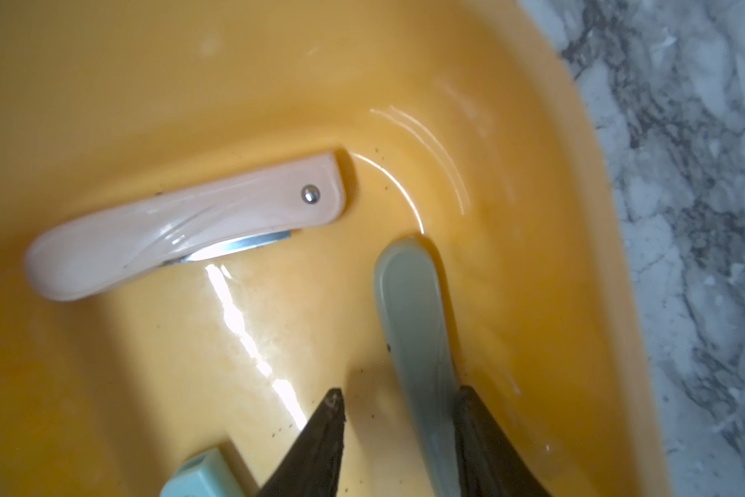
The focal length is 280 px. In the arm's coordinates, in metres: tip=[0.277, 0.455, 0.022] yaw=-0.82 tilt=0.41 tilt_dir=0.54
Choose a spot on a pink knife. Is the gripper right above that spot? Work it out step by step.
Pink knife: at (186, 224)
Going straight down, the gripper lands at: (390, 387)
Gap right in the image ≈ -0.066 m
Gap up in the image ≈ 0.058 m
Image right, in the arm's axes = (cos(yaw), sin(yaw)) = (cos(-0.82), sin(-0.82)) = (0.682, -0.731)
Image up, in the arm's axes = (-sin(yaw), cos(yaw)) = (0.731, 0.682)
Move = gap right × image right + gap up × image up = -0.066 × (0.682, -0.731) + 0.058 × (0.731, 0.682) = (-0.003, 0.088) m
New position = tip + move = (0.277, 0.455) + (-0.003, 0.088) = (0.274, 0.543) m
Length of the move = √((-0.003)² + 0.088²) = 0.088 m
Lined up (within 0.02 m)? 0.088 ≥ 0.02, so no
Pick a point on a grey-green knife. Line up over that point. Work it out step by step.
Grey-green knife: at (412, 318)
Going straight down, the gripper lands at: (390, 387)
Gap right in the image ≈ 0.007 m
Gap up in the image ≈ 0.028 m
Image right, in the arm's axes = (cos(yaw), sin(yaw)) = (cos(-0.82), sin(-0.82)) = (0.682, -0.731)
Image up, in the arm's axes = (-sin(yaw), cos(yaw)) = (0.731, 0.682)
Move = gap right × image right + gap up × image up = 0.007 × (0.682, -0.731) + 0.028 × (0.731, 0.682) = (0.025, 0.014) m
New position = tip + move = (0.277, 0.455) + (0.025, 0.014) = (0.302, 0.469) m
Length of the move = √(0.025² + 0.014²) = 0.029 m
Already lined up (within 0.02 m)? 0.029 ≥ 0.02, so no
